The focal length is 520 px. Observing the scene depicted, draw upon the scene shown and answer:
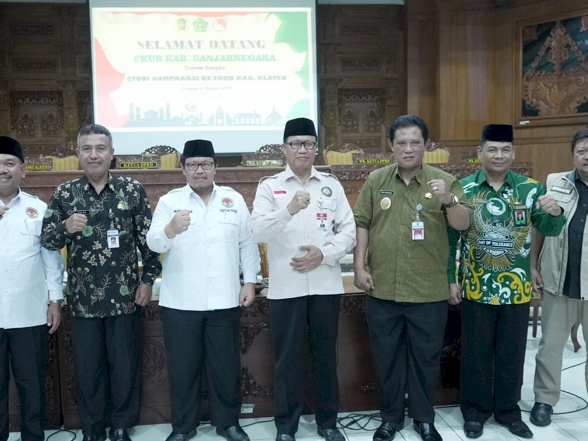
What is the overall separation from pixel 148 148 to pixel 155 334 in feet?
14.0

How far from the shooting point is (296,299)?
2.55 metres

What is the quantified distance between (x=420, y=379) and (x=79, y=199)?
194cm

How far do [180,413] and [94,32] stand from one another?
6.46 metres

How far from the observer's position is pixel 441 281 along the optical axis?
2.61 meters

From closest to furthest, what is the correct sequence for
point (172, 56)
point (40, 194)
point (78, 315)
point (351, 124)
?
1. point (78, 315)
2. point (40, 194)
3. point (172, 56)
4. point (351, 124)

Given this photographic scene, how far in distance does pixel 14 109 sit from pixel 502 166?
824cm

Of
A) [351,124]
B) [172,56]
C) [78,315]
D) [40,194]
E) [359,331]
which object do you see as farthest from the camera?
[351,124]

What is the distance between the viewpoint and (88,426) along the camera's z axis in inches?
100

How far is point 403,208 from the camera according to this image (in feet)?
8.59

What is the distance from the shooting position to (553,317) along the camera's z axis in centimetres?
287

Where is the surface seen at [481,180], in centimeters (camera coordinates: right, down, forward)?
(98, -21, 272)

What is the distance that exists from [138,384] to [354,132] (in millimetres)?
7137

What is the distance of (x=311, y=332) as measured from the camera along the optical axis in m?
2.62

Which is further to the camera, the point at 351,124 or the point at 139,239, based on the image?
the point at 351,124

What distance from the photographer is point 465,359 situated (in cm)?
277

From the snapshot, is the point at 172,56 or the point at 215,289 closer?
the point at 215,289

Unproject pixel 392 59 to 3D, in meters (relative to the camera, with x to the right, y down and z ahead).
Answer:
(1.70, -2.77, 9.03)

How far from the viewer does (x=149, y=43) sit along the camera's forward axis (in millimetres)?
7481

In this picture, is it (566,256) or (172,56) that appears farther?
(172,56)

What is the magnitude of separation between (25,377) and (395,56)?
26.5 feet

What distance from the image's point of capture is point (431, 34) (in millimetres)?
8649

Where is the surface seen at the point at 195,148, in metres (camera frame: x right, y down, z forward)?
(-0.50, -0.36, 2.59)
